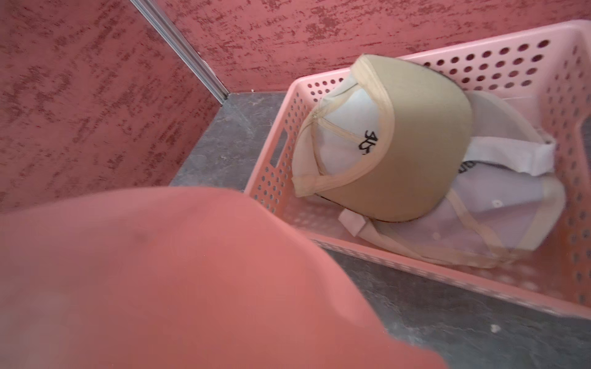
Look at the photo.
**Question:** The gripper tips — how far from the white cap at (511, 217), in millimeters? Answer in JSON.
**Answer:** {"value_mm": 227}

